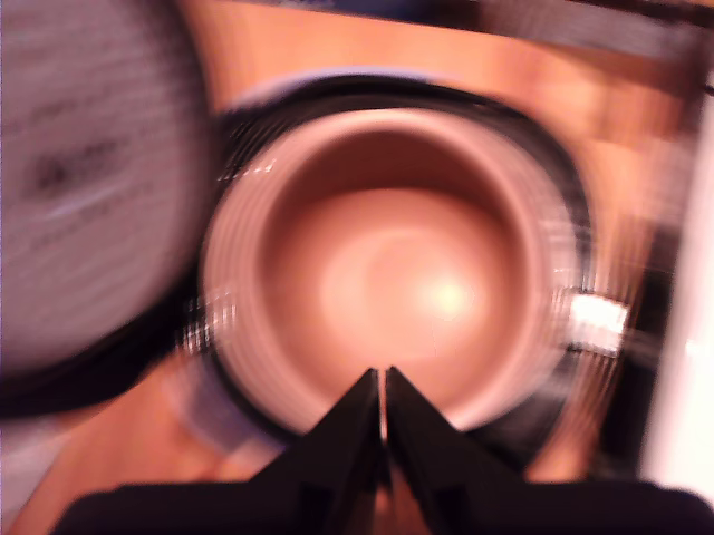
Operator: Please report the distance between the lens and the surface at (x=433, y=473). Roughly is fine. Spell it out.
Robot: three inches
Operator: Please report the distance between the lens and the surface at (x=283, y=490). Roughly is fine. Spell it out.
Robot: two inches
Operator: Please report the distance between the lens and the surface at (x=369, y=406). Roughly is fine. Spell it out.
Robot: four inches
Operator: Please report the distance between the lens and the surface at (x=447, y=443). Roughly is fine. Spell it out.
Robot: four inches
